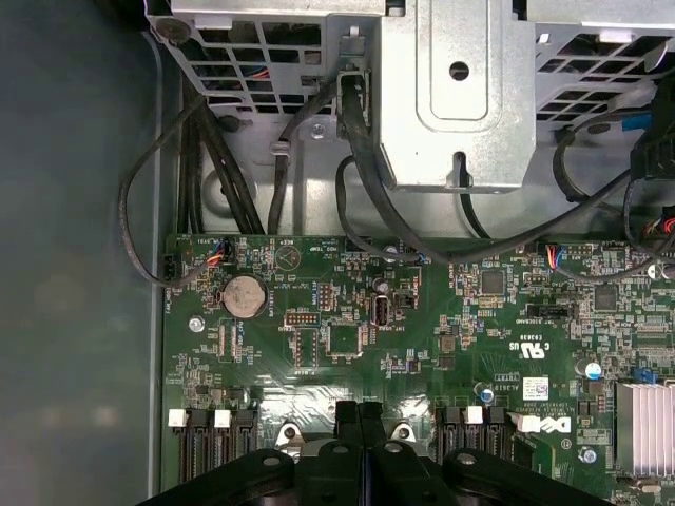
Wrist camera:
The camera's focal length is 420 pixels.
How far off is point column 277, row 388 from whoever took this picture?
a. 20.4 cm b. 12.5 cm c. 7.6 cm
a
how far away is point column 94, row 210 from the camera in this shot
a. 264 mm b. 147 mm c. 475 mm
b
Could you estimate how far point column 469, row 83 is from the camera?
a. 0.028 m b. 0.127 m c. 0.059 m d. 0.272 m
b
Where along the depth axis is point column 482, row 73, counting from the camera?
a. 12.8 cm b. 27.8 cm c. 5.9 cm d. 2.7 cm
a
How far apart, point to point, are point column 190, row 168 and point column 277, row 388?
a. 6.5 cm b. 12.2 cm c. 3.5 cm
b
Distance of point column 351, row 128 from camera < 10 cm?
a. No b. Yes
a
